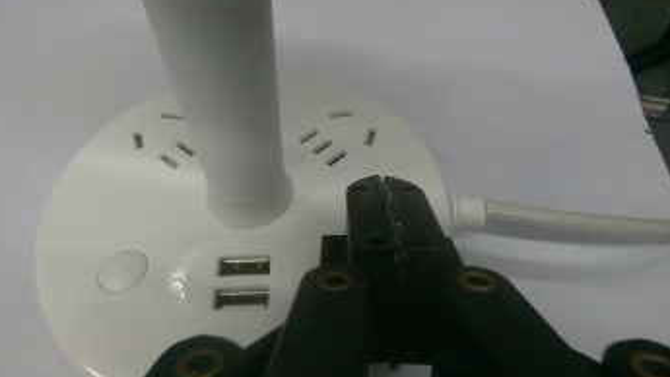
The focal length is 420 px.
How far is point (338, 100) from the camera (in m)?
0.149
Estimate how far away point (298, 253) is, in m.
0.111
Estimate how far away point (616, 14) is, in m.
1.425
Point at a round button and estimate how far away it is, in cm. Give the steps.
Position in the image: (121, 273)
Endpoints: (97, 279), (148, 262)
Size in pixels = √((148 - 97)² + (279 - 262)²) = 54 px
True size ≈ 1.3 cm
Depth = focal length · true size / size in pixels = 420 · 1.3 / 54 = 10.1 cm
